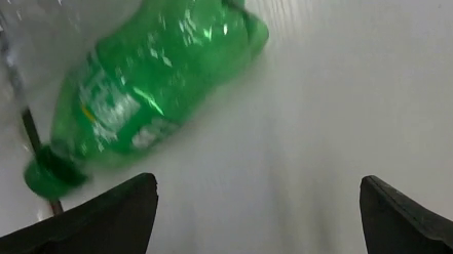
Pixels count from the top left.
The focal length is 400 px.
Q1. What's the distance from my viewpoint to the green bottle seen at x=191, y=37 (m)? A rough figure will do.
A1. 0.19

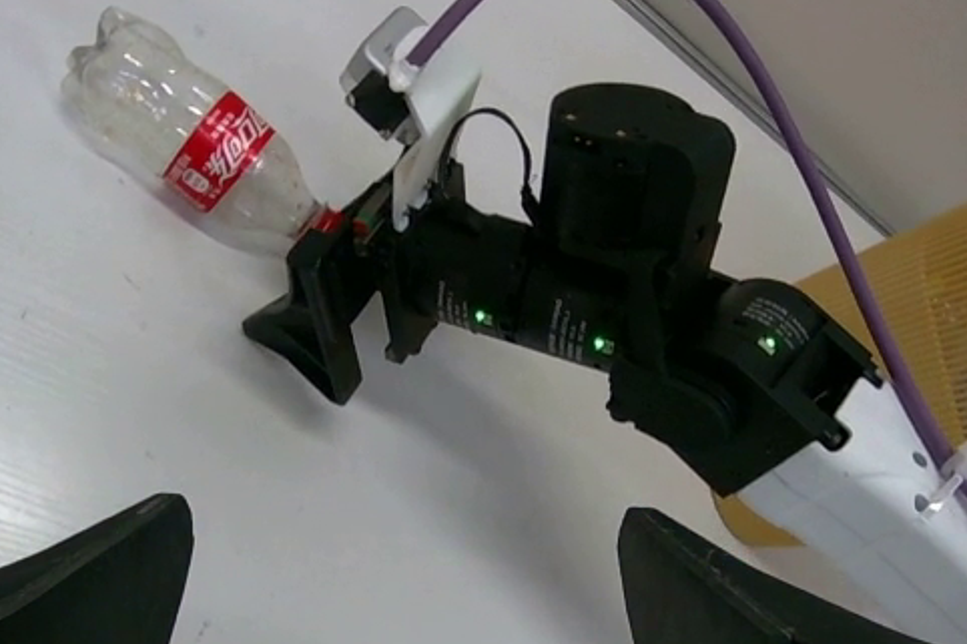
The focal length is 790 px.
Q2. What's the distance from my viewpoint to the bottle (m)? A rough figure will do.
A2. 0.39

